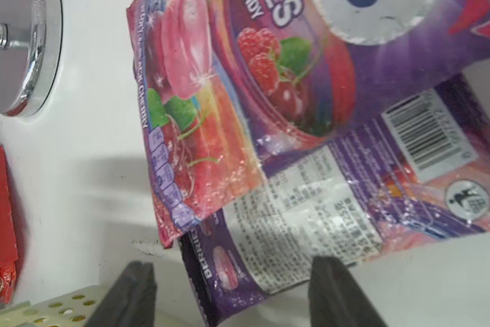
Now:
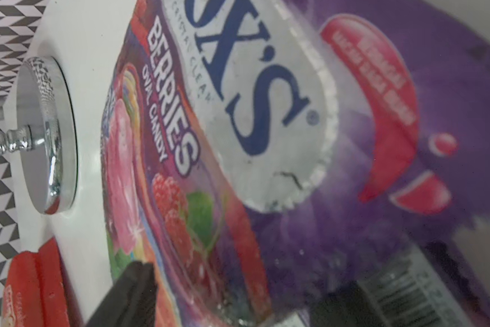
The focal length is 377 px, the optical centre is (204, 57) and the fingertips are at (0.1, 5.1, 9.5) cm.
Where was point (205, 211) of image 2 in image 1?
[301, 50]
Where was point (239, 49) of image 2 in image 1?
out of view
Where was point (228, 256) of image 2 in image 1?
[319, 80]
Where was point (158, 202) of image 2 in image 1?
[244, 49]
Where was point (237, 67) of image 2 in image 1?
out of view
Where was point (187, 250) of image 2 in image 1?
[272, 82]
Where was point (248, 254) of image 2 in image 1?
[342, 76]
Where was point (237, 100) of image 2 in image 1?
out of view
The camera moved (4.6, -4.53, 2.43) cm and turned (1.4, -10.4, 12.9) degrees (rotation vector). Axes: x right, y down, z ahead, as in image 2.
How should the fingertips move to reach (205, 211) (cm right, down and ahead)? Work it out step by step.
In image 1: (301, 50)
Lens distortion: small
Corrected for the turn = (301, 50) rotated by (-1.4, 10.4, -12.9) degrees = (374, 28)
Parallax in y = 28 - 211 = -183 px
Pixels from centre = 28 - 57 = -29 px
Depth = (focal length * move down - pixels from centre * move ahead) / parallax = (377 * (-4.53) - (-29) * 2.43) / (-183) = (-1707.81 - (-70.47)) / (-183) = -1637.34 / (-183) = 8.9 cm
Right of the camera ≈ 0.0 cm
Down from the camera ≈ 3.4 cm
Offset = (right, down, depth) - fingertips = (0.0, 3.4, 8.9) - (0.1, 5.1, 9.5) = (-0.1, -1.7, -0.6) cm
Between the fingers? maybe
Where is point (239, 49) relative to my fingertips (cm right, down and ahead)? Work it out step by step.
In image 1: out of view, so can't triangulate
Depth by eye ≈ 8.6 cm
Right of the camera = (x - centre x) * depth / focal length = (239 - 204) * 8.6 / 377 = 0.8 cm
Down from the camera = (y - centre y) * depth / focal length = (49 - 57) * 8.6 / 377 = -0.2 cm
Offset = (right, down, depth) - fingertips = (0.8, -0.2, 8.6) - (0.1, 5.1, 9.5) = (0.7, -5.3, -0.9) cm
Between the fingers? no
